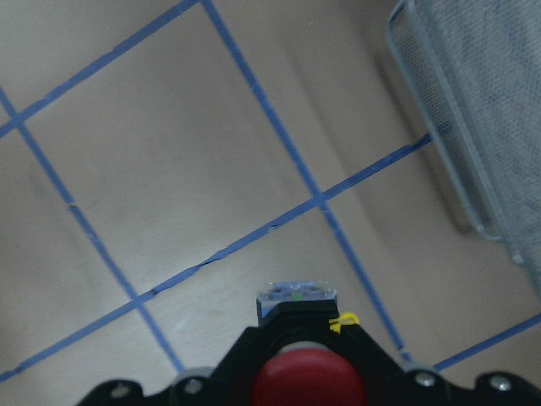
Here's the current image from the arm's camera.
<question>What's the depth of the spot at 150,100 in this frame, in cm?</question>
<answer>41.5 cm</answer>
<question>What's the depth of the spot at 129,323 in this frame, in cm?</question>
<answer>45.2 cm</answer>
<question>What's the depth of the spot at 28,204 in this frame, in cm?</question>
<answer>43.1 cm</answer>
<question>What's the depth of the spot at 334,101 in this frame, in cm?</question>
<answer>41.4 cm</answer>
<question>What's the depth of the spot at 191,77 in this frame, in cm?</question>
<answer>41.2 cm</answer>
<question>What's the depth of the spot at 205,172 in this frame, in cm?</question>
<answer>42.6 cm</answer>
